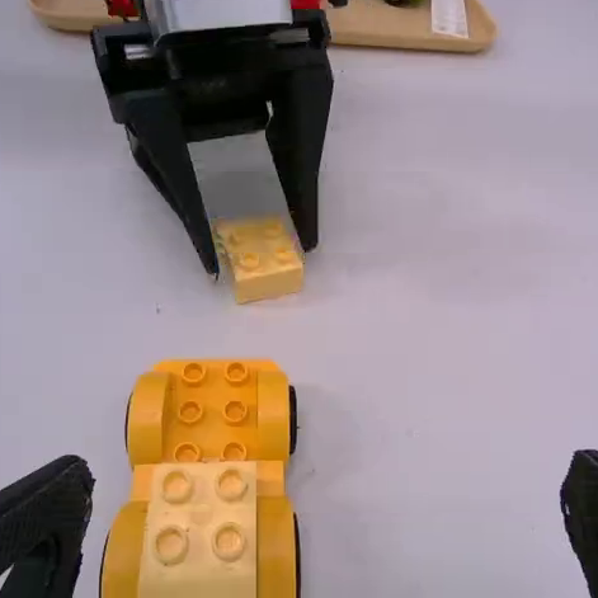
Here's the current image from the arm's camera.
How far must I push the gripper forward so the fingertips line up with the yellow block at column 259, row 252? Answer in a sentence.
Moving straight along its axis, the tool tip reaches the level of the yellow block at column 259, row 252 after 150 millimeters.
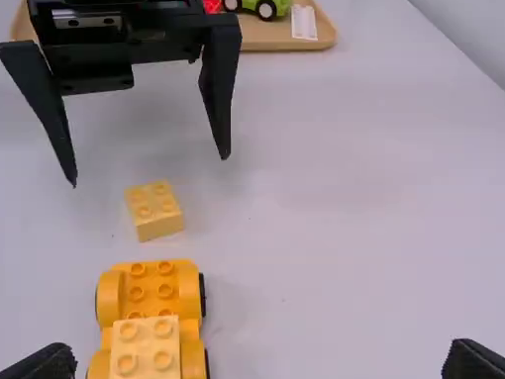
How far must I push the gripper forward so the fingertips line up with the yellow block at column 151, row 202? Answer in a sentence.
Moving straight along its axis, the tool tip reaches the level of the yellow block at column 151, row 202 after 178 millimeters.
